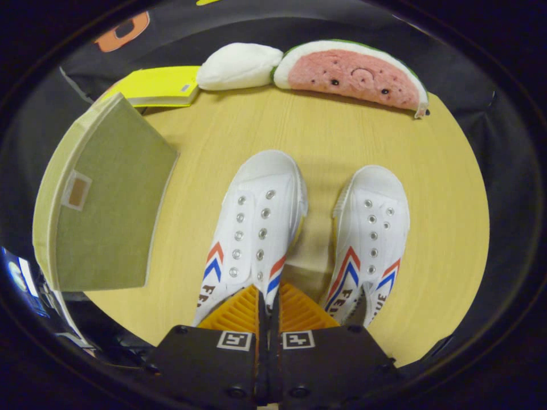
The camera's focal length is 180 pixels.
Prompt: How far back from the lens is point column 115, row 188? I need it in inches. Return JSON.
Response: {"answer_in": 6.4}

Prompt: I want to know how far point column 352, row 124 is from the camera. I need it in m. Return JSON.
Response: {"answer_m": 0.264}

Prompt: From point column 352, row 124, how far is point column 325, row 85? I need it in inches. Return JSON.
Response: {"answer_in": 3.7}

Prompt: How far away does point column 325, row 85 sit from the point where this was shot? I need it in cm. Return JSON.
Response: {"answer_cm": 23.9}

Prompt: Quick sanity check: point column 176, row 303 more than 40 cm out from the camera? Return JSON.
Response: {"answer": false}

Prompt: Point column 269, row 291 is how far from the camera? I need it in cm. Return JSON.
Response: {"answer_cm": 12.2}

